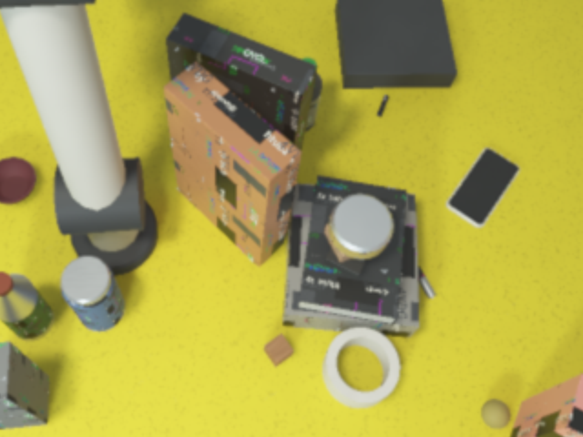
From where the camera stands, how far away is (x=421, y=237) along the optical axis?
3.842 feet

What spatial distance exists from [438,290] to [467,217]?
135mm

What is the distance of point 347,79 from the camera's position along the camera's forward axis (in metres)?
1.24

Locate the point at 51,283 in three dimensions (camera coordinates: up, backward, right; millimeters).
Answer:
(-99, -1091, -368)

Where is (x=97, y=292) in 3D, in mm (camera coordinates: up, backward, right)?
(-97, -941, -256)

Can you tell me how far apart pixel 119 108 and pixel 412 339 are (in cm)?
62.0

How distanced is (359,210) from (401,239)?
0.11 metres

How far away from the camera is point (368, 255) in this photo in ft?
3.21

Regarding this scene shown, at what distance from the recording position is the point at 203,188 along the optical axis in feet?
3.47

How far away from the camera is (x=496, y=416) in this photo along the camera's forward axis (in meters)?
1.03

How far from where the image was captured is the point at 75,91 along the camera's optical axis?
726mm

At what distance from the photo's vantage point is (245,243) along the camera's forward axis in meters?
1.09

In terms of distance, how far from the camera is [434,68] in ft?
4.10

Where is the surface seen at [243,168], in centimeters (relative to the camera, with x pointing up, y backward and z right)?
(6.2, -87.7, -6.0)

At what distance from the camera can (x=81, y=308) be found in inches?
37.48
